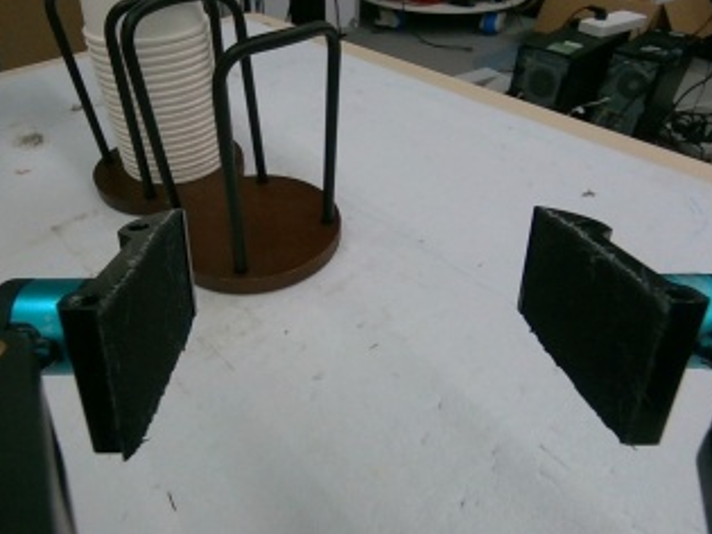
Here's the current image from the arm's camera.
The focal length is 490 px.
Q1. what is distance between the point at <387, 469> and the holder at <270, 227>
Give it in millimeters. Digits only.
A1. 157

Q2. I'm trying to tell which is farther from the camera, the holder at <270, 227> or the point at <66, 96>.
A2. point at <66, 96>

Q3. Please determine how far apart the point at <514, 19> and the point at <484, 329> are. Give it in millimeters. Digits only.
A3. 3167

